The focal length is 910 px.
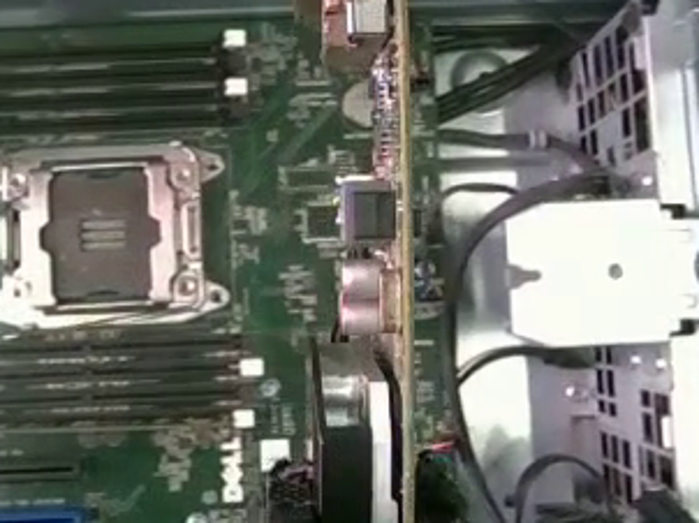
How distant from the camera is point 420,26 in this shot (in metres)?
0.394

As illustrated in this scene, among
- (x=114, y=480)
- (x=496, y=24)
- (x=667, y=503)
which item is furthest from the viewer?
(x=496, y=24)

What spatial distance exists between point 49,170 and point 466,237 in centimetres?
17.8

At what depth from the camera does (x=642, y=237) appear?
1.015 feet

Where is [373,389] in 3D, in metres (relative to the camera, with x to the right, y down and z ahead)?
(0.004, 0.019, 0.137)

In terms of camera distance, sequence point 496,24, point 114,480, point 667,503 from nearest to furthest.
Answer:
point 667,503 < point 114,480 < point 496,24

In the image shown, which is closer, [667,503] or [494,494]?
[667,503]

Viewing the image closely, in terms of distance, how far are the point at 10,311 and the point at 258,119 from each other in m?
0.131

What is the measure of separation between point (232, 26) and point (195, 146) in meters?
0.054

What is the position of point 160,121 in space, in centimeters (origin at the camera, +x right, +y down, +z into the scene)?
(-8.0, -6.0, 38.4)

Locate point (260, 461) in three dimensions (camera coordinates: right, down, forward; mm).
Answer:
(-37, 82, 379)

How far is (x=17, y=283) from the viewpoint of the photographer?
1.234 feet

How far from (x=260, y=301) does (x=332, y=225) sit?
44 millimetres

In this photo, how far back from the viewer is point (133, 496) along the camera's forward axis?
0.376 metres

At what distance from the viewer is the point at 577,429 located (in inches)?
15.73

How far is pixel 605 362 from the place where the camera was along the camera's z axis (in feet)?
1.251

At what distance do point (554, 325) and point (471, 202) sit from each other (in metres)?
0.103

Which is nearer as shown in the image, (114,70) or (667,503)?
(667,503)

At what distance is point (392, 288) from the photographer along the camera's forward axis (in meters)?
0.148

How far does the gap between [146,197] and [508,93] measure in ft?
0.548

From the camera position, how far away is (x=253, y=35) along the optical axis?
1.273ft

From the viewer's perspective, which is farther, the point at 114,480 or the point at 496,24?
the point at 496,24

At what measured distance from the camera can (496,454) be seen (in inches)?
15.49
